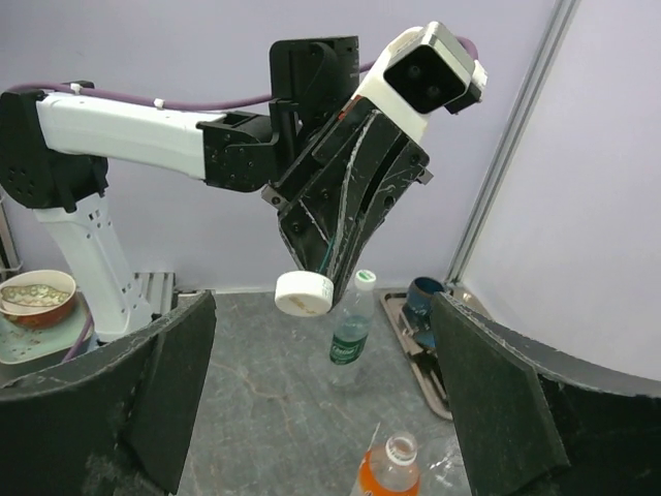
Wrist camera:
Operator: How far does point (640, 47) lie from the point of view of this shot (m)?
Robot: The depth is 0.653 metres.
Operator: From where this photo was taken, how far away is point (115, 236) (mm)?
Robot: Looks like 503 millimetres.
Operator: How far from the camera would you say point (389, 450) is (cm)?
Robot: The camera is 40.5 centimetres from point (389, 450).
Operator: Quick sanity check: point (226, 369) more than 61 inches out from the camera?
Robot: no
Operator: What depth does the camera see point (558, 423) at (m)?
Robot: Depth: 0.070 metres.
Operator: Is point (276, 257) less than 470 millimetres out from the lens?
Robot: no
